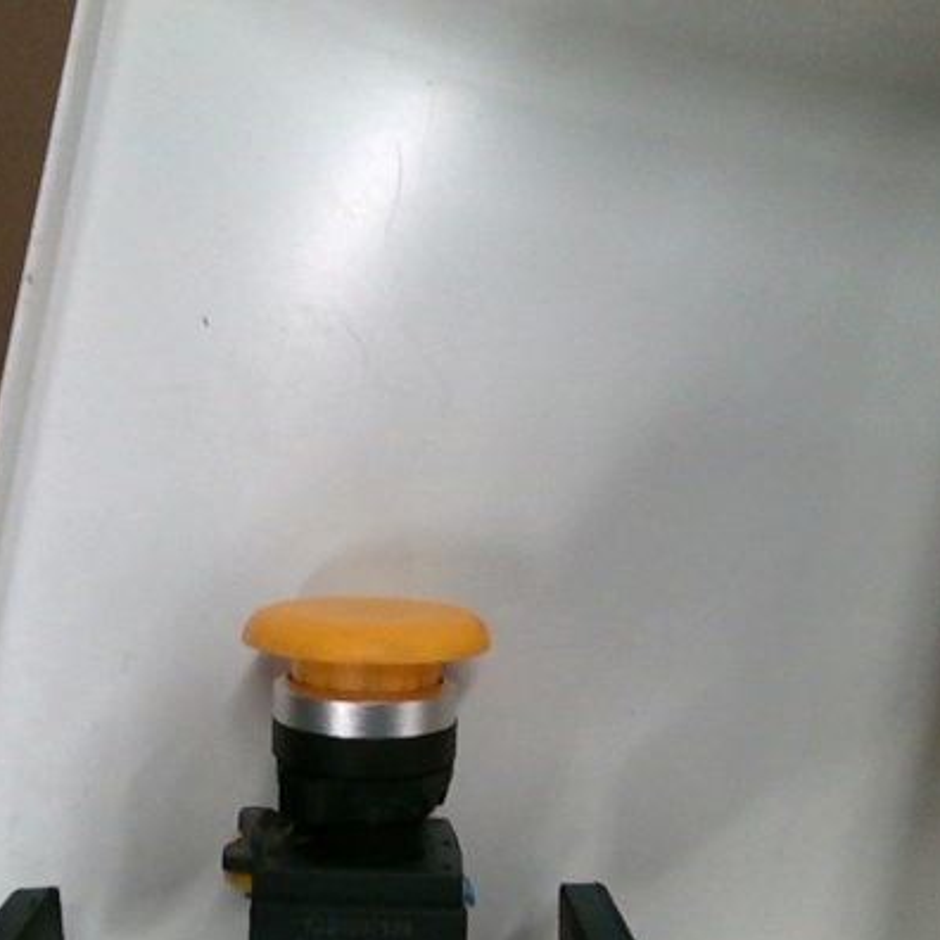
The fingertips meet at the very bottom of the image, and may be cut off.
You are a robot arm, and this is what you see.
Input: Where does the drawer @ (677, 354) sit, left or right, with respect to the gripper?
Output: right
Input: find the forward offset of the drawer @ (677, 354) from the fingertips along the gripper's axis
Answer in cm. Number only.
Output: 1.3
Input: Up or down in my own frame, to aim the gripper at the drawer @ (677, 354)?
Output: up
